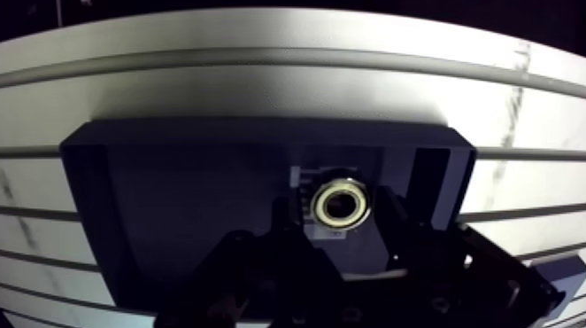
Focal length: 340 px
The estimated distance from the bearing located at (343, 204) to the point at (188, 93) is 4 inches.
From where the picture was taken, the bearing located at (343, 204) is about 7 inches away.
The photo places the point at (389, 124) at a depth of 7 inches.
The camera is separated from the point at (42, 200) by 7 inches.
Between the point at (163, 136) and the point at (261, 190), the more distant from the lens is the point at (261, 190).
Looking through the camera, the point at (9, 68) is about 6 inches away.
